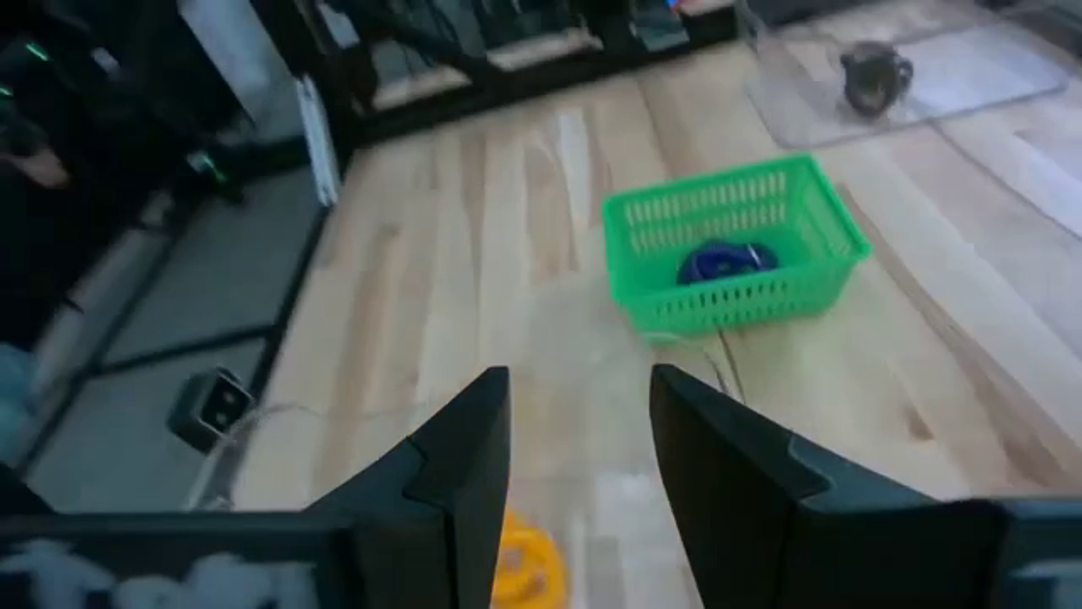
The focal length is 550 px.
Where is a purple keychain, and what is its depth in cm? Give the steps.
Position in the image: (719, 259)
Edge pixels: (682, 265), (769, 250)
Apparent span = √((769 - 682)² + (265 - 250)²) = 88 px
Physical span ≈ 6.0 cm
Depth = focal length · physical span / apparent span = 550 · 6.0 / 88 = 37.5 cm
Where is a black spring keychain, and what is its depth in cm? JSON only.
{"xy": [876, 68], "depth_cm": 46.8}
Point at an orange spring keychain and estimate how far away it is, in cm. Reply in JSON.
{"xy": [528, 577], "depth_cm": 28.5}
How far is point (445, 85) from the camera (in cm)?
74.5
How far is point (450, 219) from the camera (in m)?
0.553
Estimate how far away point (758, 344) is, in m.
0.355
